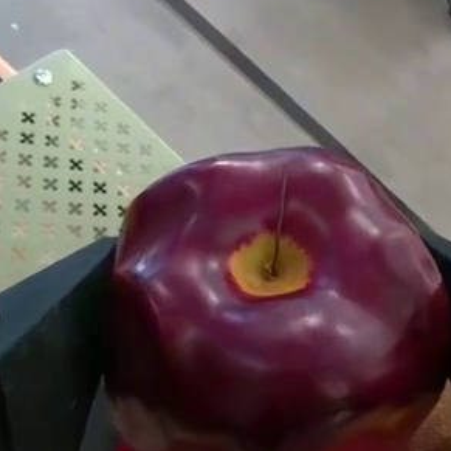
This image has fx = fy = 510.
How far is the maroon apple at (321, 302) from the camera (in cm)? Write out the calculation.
Actual span ~ 5.6 cm
Opposite edges: (110, 302), (448, 302)
Span in pixels = 448 - 110 = 338 px
Depth = focal length * actual span / span in pixels = 510 * 5.6 / 338 = 8.4 cm
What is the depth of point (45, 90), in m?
0.25
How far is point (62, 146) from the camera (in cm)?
24.0
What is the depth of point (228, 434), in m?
0.07
